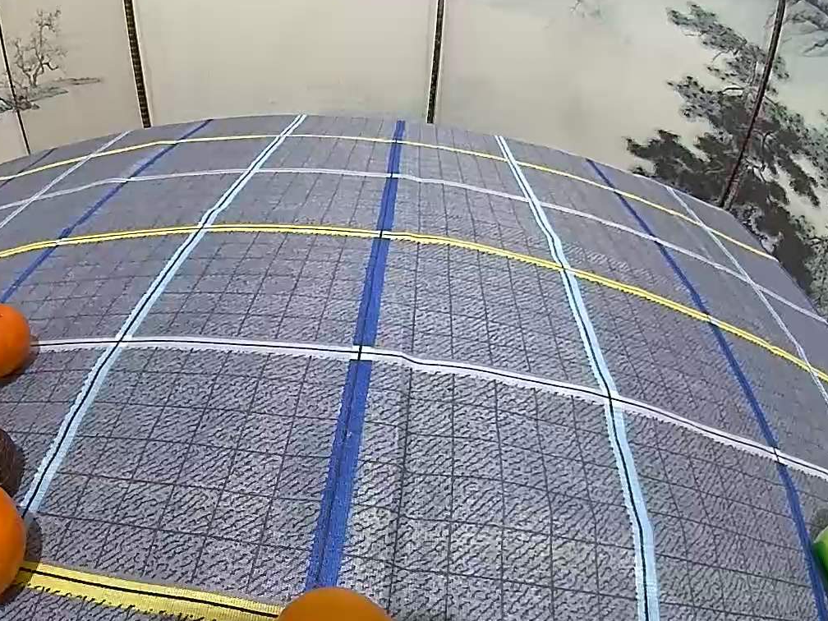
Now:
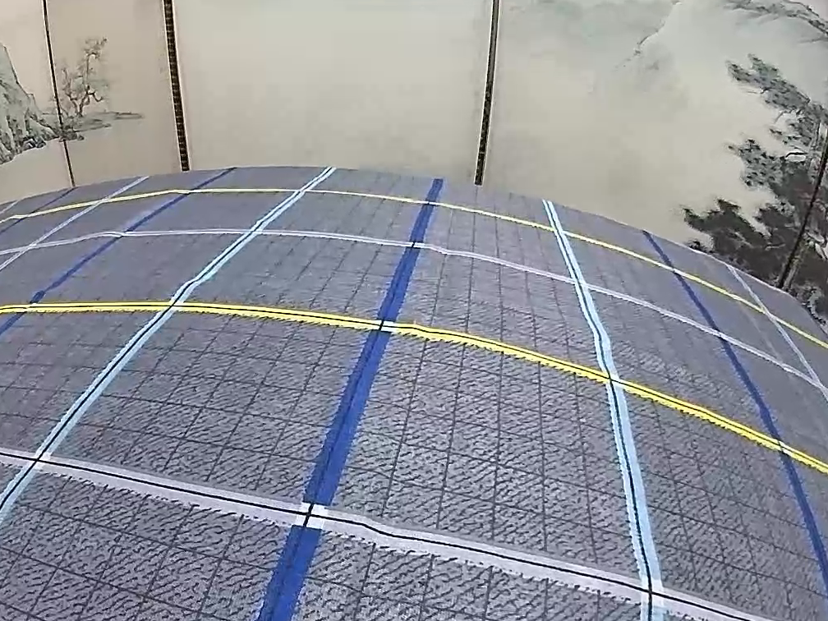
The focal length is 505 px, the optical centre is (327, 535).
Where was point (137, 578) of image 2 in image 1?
[238, 401]
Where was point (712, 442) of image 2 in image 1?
[649, 311]
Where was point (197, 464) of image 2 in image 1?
[264, 329]
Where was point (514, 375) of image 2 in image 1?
[489, 265]
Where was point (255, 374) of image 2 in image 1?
[292, 270]
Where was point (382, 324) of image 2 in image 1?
[382, 233]
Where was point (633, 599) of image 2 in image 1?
[598, 401]
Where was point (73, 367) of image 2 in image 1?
[128, 277]
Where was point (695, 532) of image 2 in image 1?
[640, 366]
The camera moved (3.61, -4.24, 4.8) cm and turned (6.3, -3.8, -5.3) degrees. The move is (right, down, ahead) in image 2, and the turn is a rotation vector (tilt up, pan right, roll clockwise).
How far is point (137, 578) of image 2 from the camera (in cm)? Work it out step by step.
In image 1: (238, 401)
Lens distortion: too large to triangulate
Depth by eye ≈ 13.2 cm
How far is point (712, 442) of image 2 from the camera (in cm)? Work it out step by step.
In image 1: (649, 311)
Lens distortion: too large to triangulate
Depth by eye ≈ 16.9 cm
